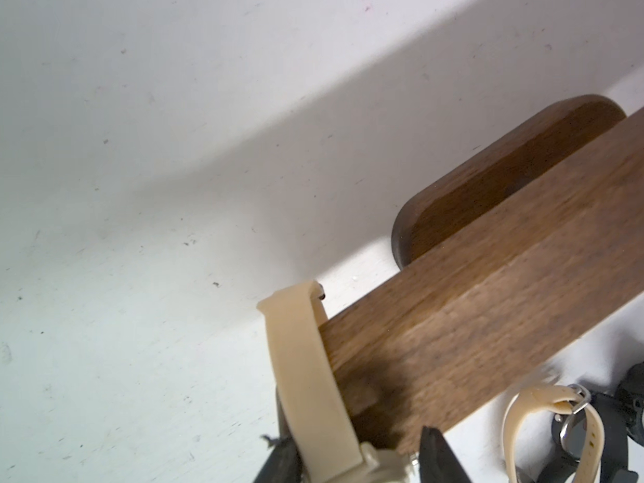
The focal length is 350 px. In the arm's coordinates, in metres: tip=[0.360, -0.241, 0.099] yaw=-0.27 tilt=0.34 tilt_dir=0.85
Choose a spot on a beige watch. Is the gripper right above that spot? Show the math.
Beige watch: at (559, 400)
Spot straight below the gripper: (364, 447)
Gap right in the picture: about 0.121 m
Gap up in the picture: about -0.044 m (as if seen from straight overhead; perspective puts the point's pixel above the landing spot)
Picture right, in the arm's axes = (cos(yaw), sin(yaw)) = (cos(-0.27), sin(-0.27)) = (0.964, -0.267)
Picture up, in the arm's axes = (-sin(yaw), cos(yaw)) = (0.267, 0.964)
Move = gap right * picture right + gap up * picture up = 0.121 * (0.964, -0.267) + (-0.044) * (0.267, 0.964) = (0.105, -0.075) m
Goal = tip + move = (0.360, -0.241) + (0.105, -0.075) = (0.465, -0.316) m
Length of the move = sqrt(0.105^2 + (-0.075)^2) = 0.129 m
Lined up (within 0.02 m)? 0.129 >= 0.02, so no
